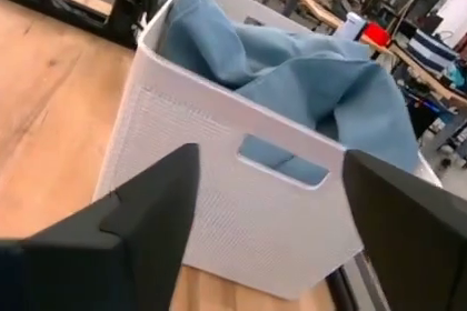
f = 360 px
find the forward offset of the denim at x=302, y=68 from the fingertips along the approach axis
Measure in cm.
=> 31.0 centimeters
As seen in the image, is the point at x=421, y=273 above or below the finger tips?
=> Below
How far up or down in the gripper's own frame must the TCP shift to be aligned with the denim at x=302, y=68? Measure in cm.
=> Down 4.2 centimeters
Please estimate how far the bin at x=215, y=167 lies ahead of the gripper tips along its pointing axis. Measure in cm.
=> 18.7 centimeters
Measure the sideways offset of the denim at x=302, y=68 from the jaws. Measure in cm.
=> Right 6.8 centimeters
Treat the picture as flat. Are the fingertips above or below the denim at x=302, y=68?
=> Below
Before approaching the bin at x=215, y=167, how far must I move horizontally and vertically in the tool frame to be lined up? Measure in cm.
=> Left 2.7 centimeters and down 10.1 centimeters
